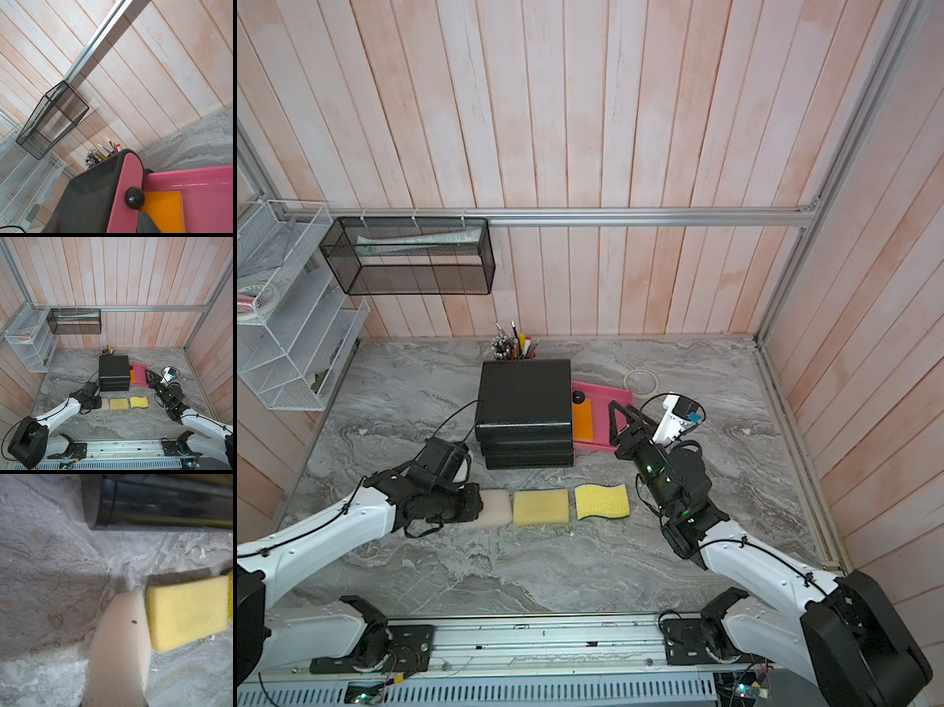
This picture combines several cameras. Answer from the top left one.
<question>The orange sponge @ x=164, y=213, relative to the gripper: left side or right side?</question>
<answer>Should be right.</answer>
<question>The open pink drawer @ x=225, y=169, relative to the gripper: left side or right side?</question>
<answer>Should be right.</answer>
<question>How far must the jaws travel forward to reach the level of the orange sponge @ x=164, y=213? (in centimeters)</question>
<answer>I'd say 11.6 cm.</answer>
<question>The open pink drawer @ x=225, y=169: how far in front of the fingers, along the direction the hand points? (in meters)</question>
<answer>Roughly 0.143 m.</answer>
